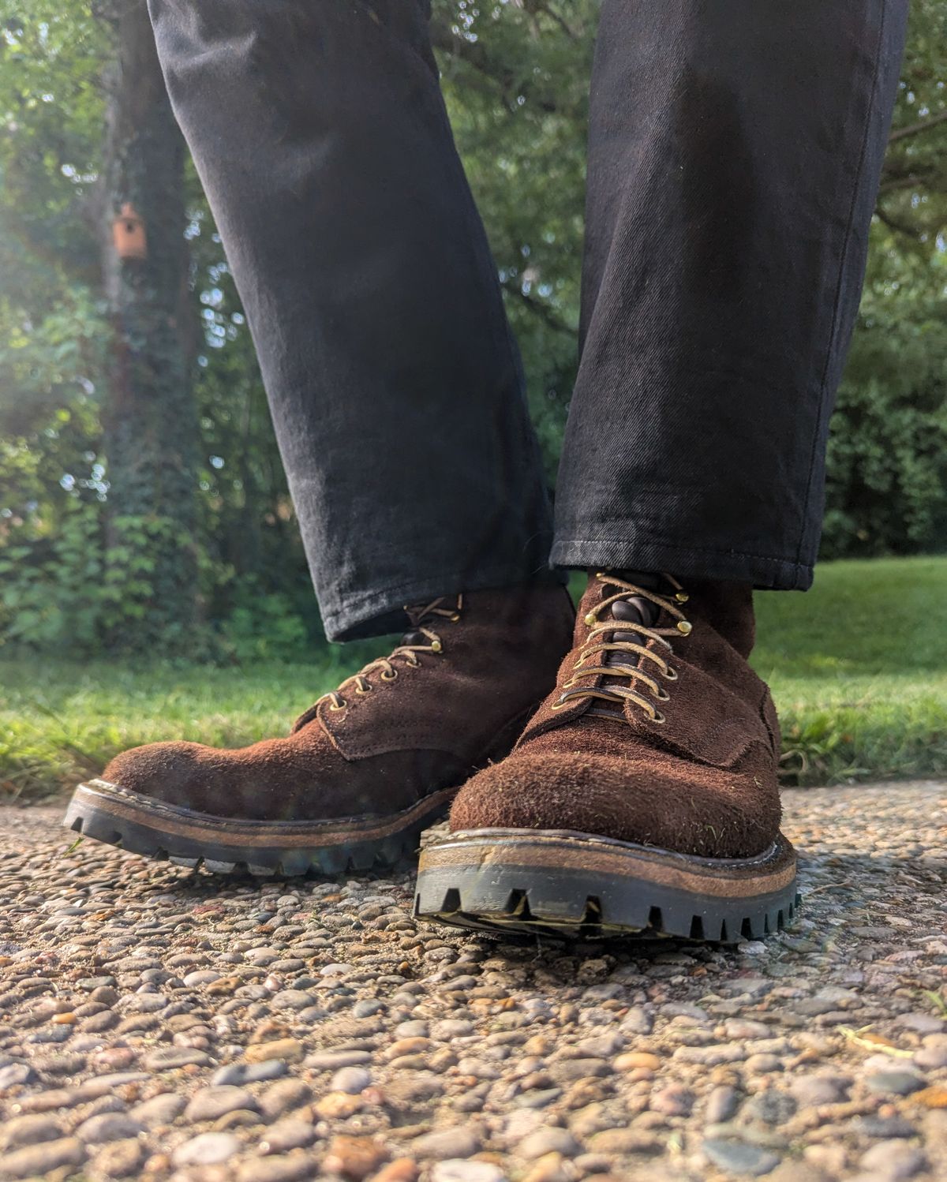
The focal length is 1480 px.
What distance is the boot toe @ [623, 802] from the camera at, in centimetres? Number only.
50.7
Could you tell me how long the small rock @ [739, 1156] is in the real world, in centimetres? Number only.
2.0
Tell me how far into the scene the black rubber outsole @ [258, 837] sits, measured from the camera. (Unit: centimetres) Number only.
62.5
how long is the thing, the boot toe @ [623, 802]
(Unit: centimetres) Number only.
11.1
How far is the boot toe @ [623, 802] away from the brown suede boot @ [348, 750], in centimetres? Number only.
16.9
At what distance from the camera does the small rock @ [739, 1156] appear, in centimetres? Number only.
40.7
